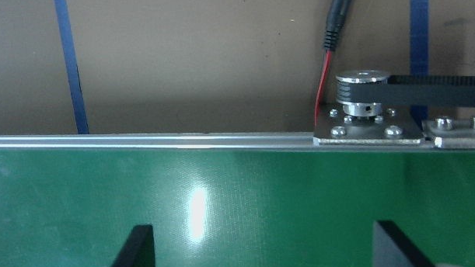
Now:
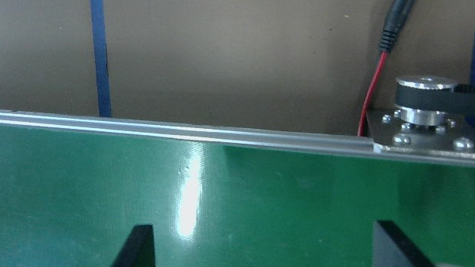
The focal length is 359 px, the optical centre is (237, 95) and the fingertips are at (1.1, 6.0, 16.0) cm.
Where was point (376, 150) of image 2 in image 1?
[315, 144]
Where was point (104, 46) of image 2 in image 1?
[76, 67]
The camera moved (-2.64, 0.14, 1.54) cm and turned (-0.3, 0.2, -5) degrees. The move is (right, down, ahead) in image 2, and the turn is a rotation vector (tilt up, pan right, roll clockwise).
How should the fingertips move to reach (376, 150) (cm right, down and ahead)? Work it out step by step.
Same point in image 1: (315, 144)
Lens distortion: small
With the camera's turn undone = (315, 144) rotated by (0.3, -0.2, 5) degrees = (309, 149)
Disparity in x = 309 - 376 = -67 px
Pixels from centre = 309 - 237 = 72 px
Depth = (focal length · move right - pixels from centre · move ahead) / disparity = (359 · (-2.64) - 72 · 1.54) / (-67) = (-947.76 - 110.88) / (-67) = -1058.64 / (-67) = 15.8 cm
Right of the camera = (x - centre x) · depth / focal length = (376 - 237) · 15.8 / 359 = 6.1 cm
Down from the camera = (y - centre y) · depth / focal length = (150 - 95) · 15.8 / 359 = 2.4 cm
Offset = (right, down, depth) - fingertips = (6.1, 2.4, 15.8) - (1.1, 6.0, 16.0) = (5.0, -3.6, -0.2) cm
Between the fingers? no
